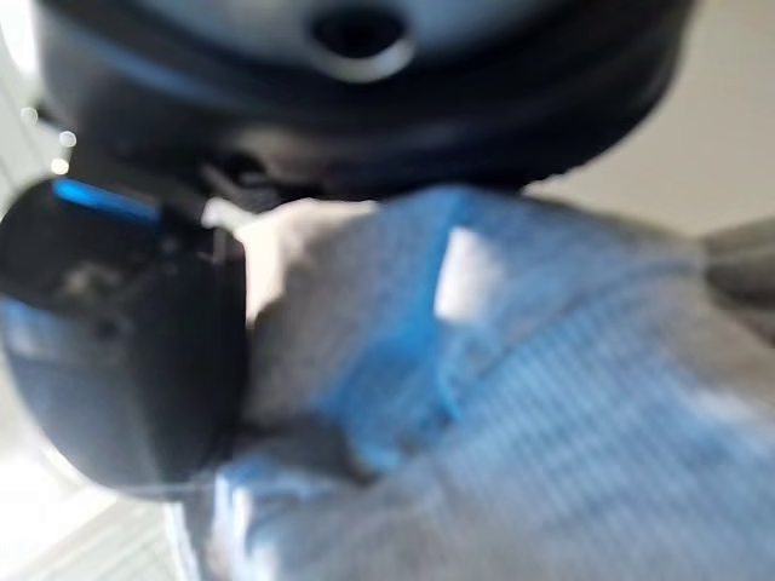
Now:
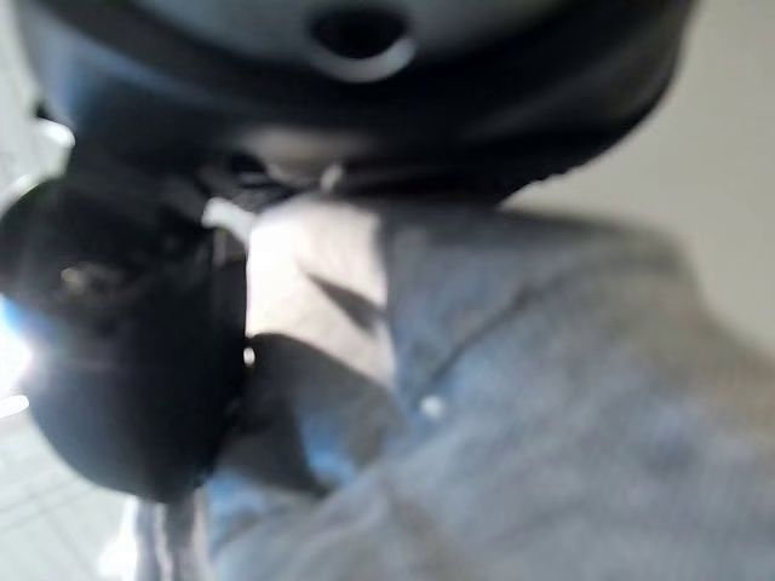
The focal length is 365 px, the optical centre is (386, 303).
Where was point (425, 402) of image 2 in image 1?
moved
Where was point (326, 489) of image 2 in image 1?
moved
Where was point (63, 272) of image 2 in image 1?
moved
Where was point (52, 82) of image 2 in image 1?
moved
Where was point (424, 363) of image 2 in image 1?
moved
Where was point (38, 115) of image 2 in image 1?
on the gripper
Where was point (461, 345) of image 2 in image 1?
moved
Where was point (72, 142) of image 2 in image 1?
on the gripper
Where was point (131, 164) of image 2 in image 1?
on the gripper
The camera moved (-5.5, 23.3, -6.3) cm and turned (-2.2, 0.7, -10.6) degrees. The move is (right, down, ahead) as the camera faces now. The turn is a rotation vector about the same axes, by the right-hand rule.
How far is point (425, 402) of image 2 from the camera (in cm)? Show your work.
Same point in image 1: it moved, so can't triangulate
Depth by eye ≈ 6.7 cm
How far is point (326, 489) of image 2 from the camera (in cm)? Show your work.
Same point in image 1: it moved, so can't triangulate
Depth by eye ≈ 6.5 cm
